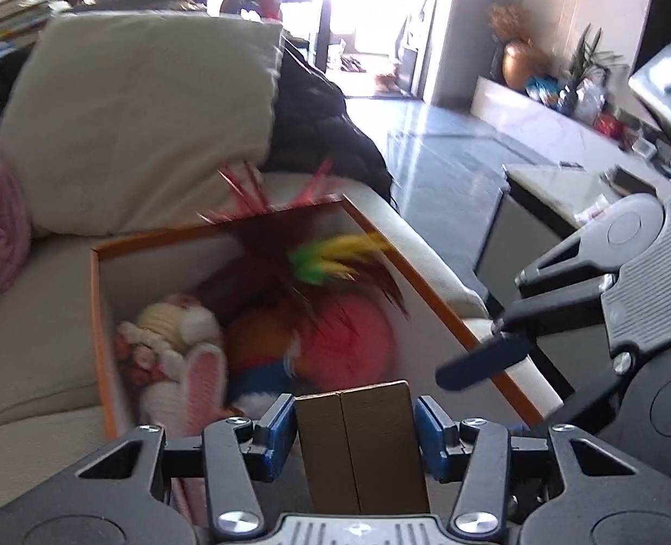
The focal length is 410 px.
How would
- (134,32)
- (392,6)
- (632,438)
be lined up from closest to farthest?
1. (632,438)
2. (134,32)
3. (392,6)

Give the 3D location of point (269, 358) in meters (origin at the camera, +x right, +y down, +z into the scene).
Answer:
(-0.047, 0.060, 0.282)

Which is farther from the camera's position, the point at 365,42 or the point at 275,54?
the point at 365,42

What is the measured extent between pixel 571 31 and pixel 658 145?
3.070ft

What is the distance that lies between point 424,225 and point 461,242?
5.71 inches

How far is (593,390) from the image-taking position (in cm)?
10.9

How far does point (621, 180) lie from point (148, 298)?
1099 millimetres

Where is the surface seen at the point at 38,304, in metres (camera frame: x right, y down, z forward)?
(-0.326, 0.026, 0.358)

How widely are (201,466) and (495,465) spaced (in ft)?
0.234

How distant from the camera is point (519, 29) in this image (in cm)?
211.8

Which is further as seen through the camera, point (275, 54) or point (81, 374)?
point (275, 54)

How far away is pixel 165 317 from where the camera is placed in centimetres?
26.8

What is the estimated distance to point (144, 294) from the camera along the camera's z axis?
0.293 metres

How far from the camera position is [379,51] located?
2774 millimetres

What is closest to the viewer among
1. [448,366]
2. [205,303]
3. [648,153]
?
[448,366]

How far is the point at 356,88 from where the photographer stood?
108.97 inches

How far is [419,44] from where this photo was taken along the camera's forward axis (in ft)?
8.518

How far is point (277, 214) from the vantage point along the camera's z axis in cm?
32.2

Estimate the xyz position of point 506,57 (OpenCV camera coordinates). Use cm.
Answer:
(107.3, -142.4, 221.6)

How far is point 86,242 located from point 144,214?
0.271 ft

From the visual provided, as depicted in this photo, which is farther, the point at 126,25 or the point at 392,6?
the point at 392,6

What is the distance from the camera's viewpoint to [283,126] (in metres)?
0.631

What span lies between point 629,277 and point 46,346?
0.445 metres
